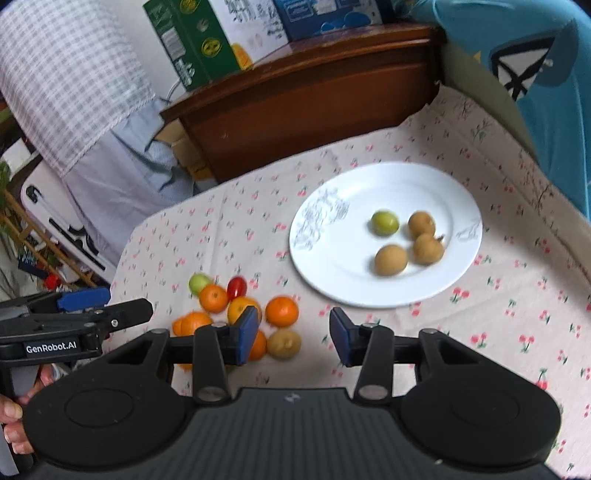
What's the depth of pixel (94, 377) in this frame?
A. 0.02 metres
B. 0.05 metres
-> B. 0.05 metres
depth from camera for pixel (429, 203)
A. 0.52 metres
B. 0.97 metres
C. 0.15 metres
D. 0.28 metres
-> D. 0.28 metres
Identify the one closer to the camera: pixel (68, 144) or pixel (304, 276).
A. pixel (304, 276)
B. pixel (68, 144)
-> A. pixel (304, 276)
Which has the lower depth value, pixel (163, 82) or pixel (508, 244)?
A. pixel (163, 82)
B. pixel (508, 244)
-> B. pixel (508, 244)
